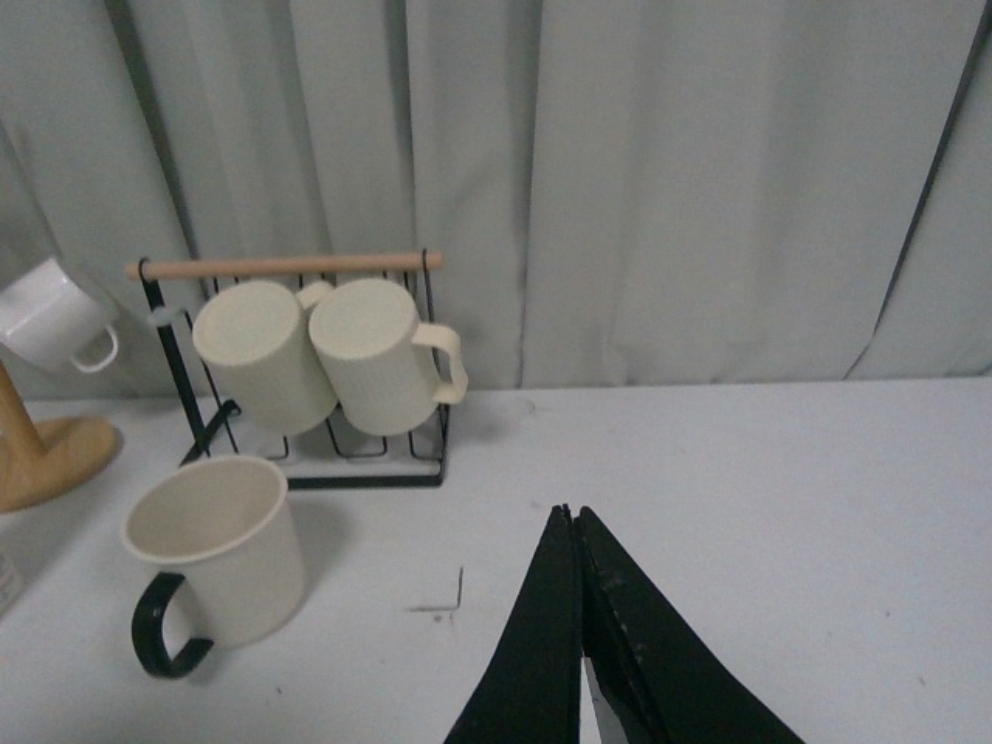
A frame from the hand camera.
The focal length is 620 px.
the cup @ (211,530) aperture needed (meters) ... 0.082
